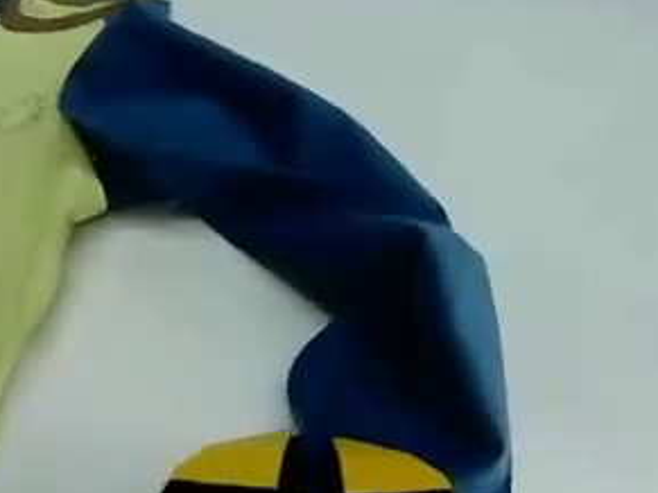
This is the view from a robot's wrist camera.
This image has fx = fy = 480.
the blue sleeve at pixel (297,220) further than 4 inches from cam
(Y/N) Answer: Y
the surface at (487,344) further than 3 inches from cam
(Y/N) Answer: Y
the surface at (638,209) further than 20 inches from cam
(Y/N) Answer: N
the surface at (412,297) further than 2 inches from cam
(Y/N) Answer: Y
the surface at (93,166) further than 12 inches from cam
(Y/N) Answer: N
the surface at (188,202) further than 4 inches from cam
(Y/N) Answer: Y
